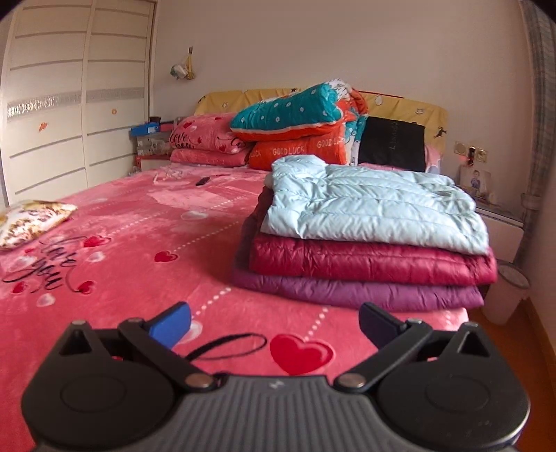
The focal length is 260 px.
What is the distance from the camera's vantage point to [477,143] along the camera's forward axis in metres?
1.13

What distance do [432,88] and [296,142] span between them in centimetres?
94.3

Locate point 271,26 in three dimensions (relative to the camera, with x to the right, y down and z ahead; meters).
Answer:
(-0.040, -1.562, 1.370)

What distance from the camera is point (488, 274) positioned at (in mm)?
361

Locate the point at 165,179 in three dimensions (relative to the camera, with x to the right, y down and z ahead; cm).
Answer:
(-56.6, -33.4, 120.3)

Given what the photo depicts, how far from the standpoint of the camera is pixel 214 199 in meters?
0.88

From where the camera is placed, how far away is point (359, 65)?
1.27m

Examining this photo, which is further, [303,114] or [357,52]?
[357,52]

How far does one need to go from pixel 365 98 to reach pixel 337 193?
4.129 feet

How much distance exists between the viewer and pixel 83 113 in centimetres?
154.5

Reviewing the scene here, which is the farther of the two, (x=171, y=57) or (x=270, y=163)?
(x=171, y=57)

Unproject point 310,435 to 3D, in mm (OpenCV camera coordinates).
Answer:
(7, 39, 43)

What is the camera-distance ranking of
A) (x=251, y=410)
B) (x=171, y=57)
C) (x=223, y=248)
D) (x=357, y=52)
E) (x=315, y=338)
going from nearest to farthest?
1. (x=251, y=410)
2. (x=315, y=338)
3. (x=223, y=248)
4. (x=357, y=52)
5. (x=171, y=57)

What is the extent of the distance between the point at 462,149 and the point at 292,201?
145.0cm

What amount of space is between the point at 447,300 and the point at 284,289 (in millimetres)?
294

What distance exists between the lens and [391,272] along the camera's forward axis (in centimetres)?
36.9

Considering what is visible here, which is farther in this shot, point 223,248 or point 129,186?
point 129,186

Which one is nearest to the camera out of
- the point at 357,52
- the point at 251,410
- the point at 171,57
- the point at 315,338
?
the point at 251,410

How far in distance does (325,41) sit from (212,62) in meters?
0.93

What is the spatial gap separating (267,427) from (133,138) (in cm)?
274.0

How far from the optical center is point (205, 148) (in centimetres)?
142.6

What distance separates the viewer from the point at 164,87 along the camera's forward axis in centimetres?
198.5

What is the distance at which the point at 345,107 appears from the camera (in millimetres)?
1066
